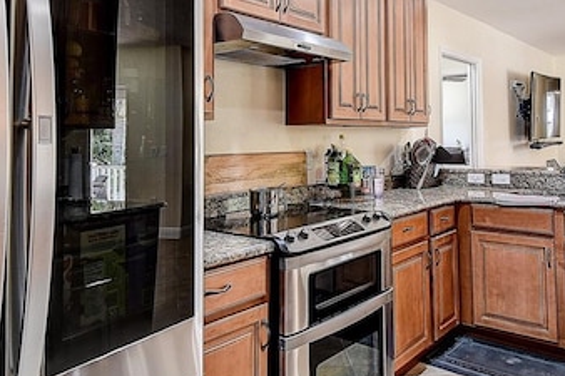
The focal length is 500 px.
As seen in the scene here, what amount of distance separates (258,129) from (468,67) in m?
2.99

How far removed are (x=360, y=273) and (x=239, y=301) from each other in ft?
2.21

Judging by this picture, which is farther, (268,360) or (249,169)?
(249,169)

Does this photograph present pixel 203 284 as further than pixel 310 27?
No

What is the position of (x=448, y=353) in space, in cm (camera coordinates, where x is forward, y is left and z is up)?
(313, -103, -101)

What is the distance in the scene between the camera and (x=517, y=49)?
18.7ft

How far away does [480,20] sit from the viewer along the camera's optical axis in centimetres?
477

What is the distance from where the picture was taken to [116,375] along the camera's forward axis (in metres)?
1.21

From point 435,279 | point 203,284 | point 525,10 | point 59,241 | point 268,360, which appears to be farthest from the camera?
point 525,10

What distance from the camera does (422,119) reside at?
3414 millimetres

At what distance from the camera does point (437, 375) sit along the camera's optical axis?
287cm

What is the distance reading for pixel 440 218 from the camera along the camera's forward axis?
305 centimetres

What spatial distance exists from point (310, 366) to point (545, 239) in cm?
175

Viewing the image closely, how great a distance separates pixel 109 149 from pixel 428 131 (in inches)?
132

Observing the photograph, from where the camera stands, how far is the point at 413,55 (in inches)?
130

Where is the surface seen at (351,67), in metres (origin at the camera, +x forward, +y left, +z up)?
(2.78, -0.40, 0.69)

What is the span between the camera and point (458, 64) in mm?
4776

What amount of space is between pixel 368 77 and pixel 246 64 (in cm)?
75

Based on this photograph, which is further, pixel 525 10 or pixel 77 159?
pixel 525 10

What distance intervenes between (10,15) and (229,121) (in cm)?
164

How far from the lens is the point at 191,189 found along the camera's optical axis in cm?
137

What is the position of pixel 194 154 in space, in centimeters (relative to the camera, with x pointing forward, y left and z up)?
(137, 24, 9)

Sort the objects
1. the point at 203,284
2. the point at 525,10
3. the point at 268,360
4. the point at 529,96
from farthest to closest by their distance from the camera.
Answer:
the point at 529,96 > the point at 525,10 > the point at 268,360 > the point at 203,284
